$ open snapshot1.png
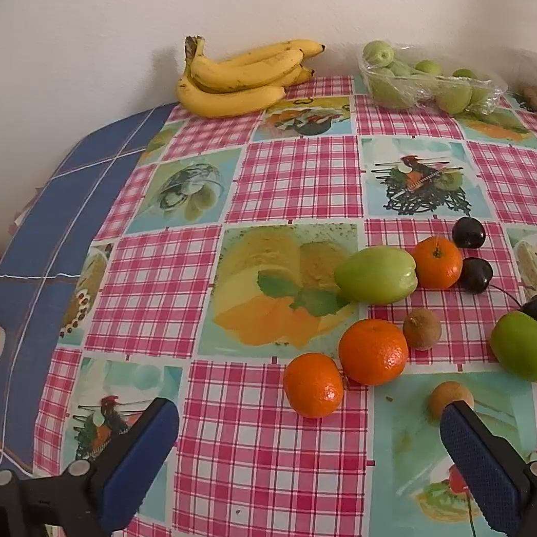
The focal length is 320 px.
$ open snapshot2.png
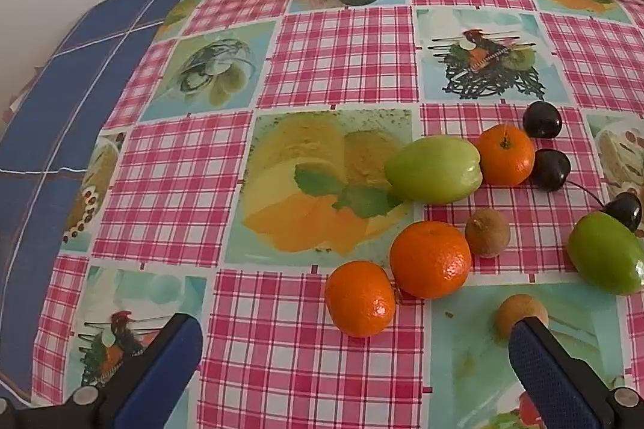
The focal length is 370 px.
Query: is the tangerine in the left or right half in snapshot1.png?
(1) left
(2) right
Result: 2
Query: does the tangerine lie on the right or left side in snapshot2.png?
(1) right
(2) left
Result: 1
